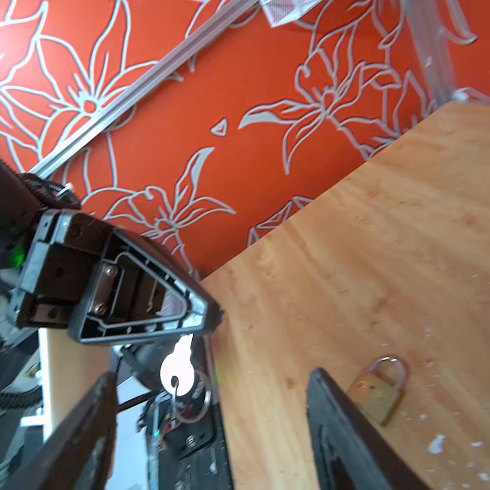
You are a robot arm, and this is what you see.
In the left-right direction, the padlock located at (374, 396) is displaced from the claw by 189 mm to the right.
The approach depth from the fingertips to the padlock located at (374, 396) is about 158 mm.
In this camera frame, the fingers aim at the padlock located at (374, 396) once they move down.
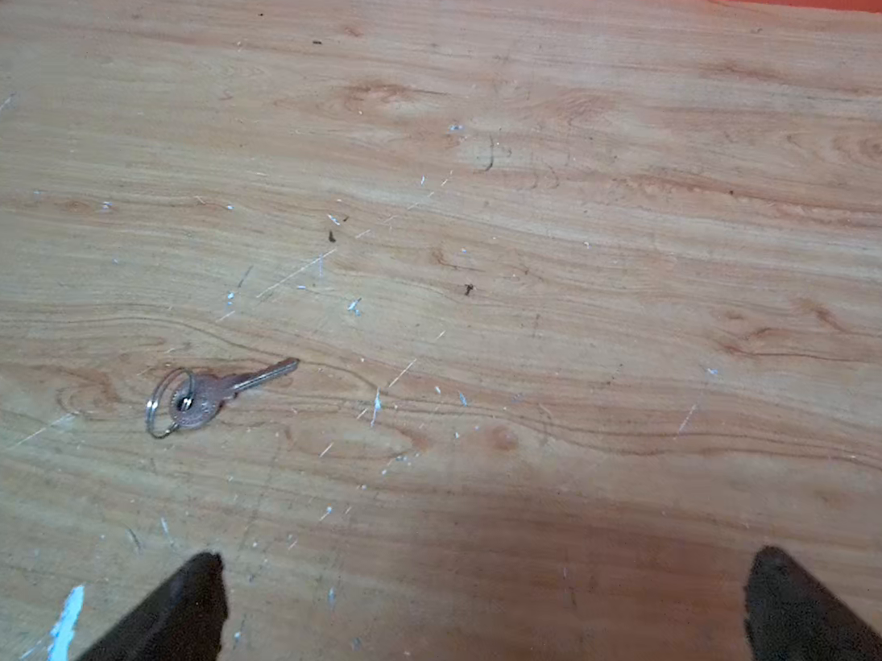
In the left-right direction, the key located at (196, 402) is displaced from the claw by 102 mm to the left.
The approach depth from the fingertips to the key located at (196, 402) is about 93 mm.
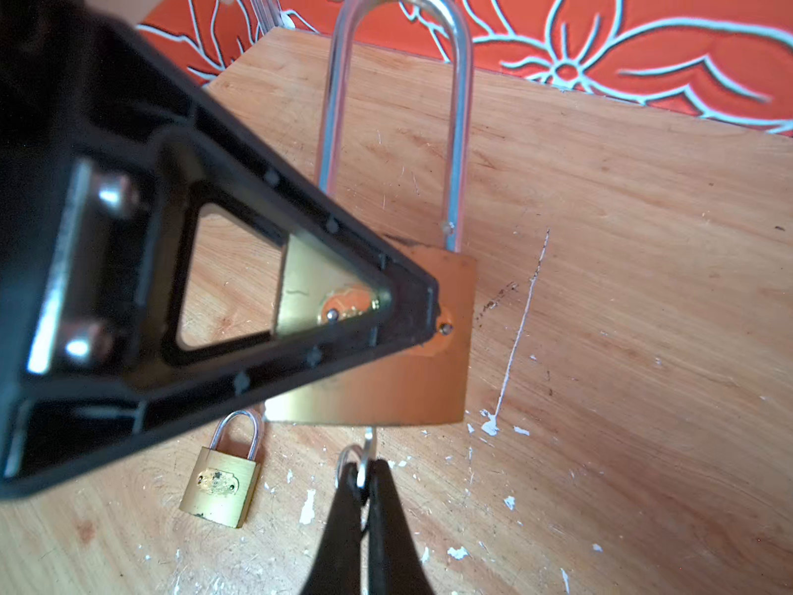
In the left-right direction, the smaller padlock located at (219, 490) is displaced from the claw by 101 mm to the left.
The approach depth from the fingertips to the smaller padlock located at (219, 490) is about 90 mm.
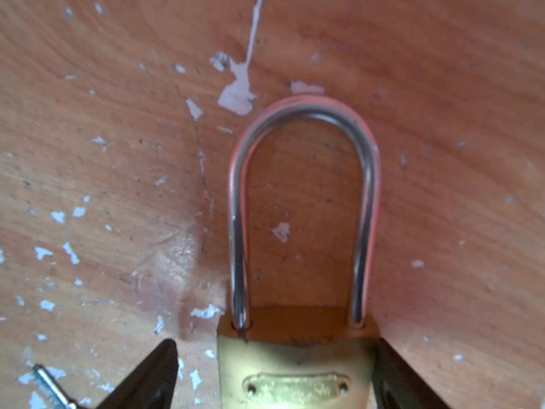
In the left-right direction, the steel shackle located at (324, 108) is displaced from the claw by 17 mm to the right.
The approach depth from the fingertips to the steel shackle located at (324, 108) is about 17 mm.
